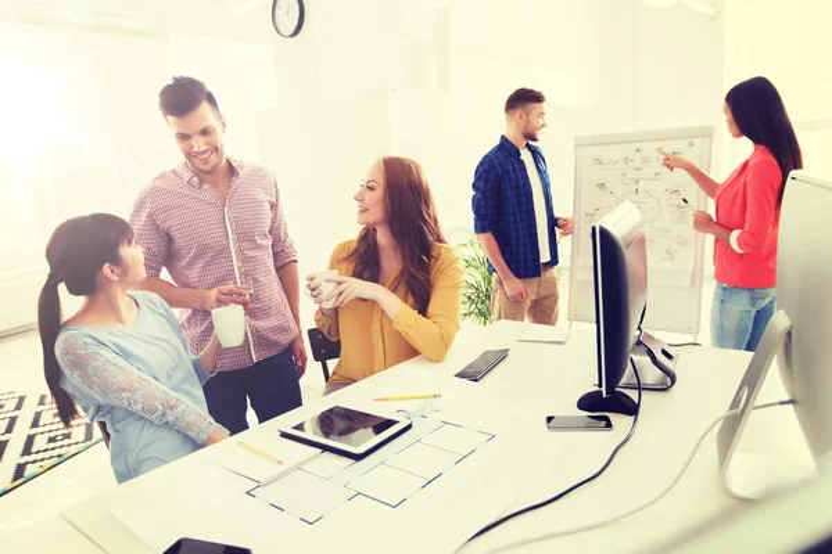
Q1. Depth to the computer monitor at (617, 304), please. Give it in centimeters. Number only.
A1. 131

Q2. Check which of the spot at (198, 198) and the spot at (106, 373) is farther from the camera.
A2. spot at (198, 198)

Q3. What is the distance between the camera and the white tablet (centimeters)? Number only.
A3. 140

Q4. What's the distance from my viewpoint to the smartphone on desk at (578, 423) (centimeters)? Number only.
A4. 141

